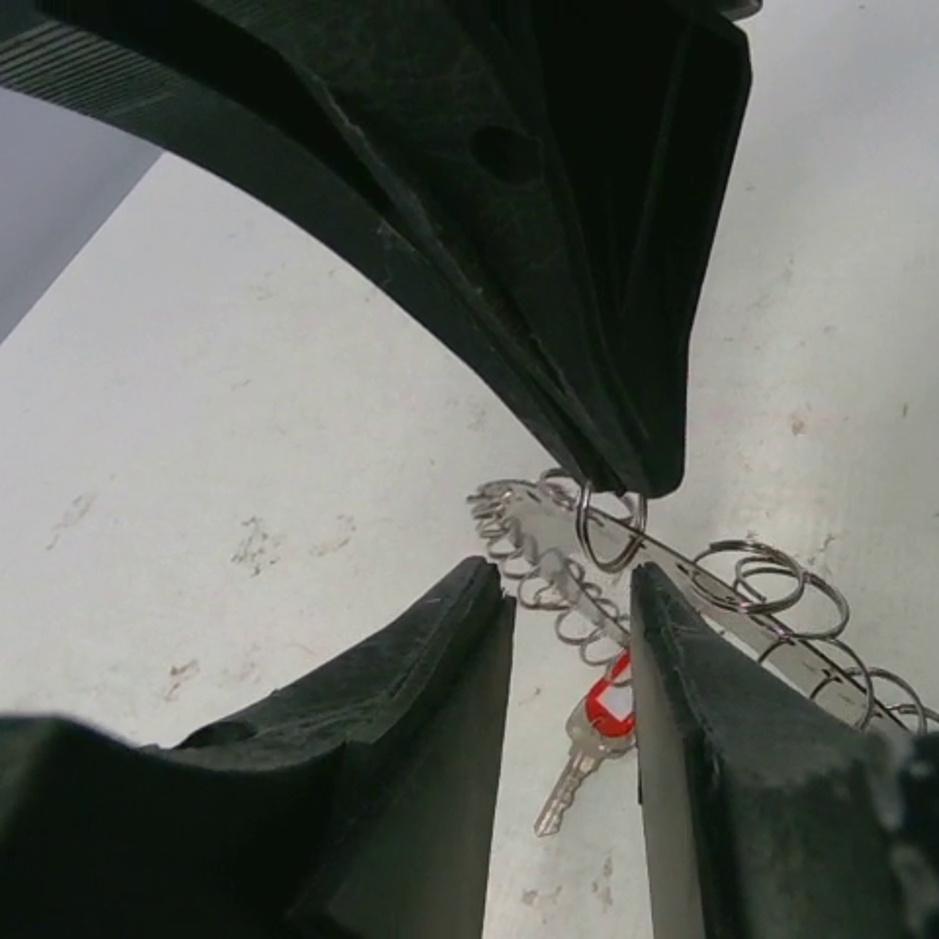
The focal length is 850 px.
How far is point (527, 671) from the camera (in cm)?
32.8
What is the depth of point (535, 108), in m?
0.09
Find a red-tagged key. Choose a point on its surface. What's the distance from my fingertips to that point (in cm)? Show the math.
Where the fingertips would meet: pixel (562, 576), depth ≈ 14.9 cm
Red-tagged key: pixel (611, 715), depth ≈ 30.6 cm
Forward = object depth - fingertip depth = 30.6 - 14.9 = 15.7 cm
Right of the fingertips ≈ 1.2 cm
Down from the fingertips ≈ 6.8 cm
Total distance = sqrt(forward^2 + right^2 + down^2) = sqrt(15.7^2 + 1.2^2 + 6.8^2) = 17.2 cm
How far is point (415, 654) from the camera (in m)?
0.10
